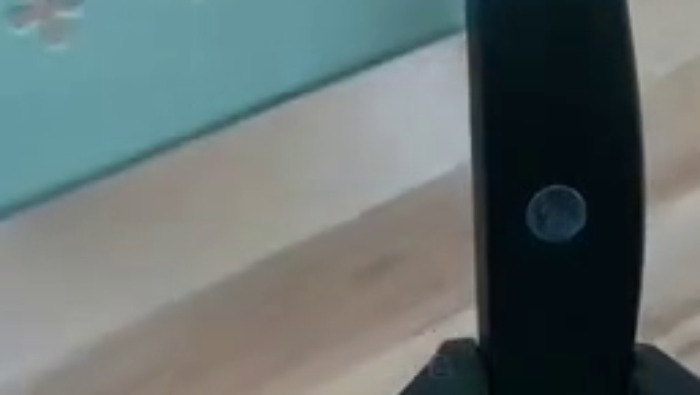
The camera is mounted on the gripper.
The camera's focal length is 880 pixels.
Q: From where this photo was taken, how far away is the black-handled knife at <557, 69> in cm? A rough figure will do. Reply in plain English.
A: Estimated at 9 centimetres.
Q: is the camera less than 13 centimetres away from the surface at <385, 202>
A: no
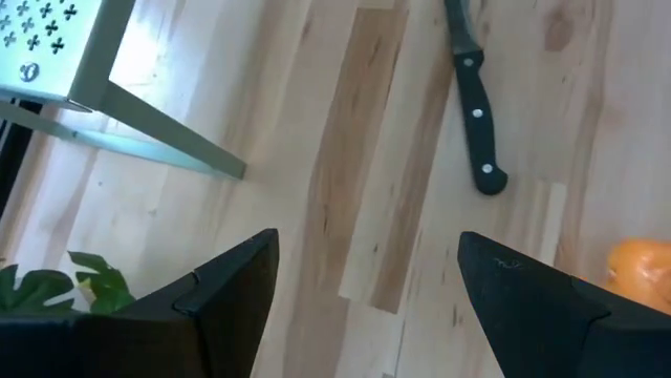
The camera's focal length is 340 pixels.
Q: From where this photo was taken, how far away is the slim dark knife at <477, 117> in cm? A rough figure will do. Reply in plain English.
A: Estimated at 23 centimetres.
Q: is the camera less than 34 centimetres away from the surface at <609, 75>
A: yes
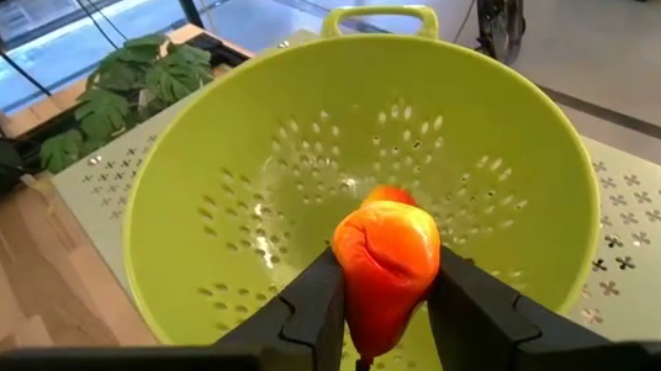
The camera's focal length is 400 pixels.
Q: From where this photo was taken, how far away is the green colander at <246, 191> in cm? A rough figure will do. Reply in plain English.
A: Estimated at 18 centimetres.
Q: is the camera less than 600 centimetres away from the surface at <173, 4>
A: yes
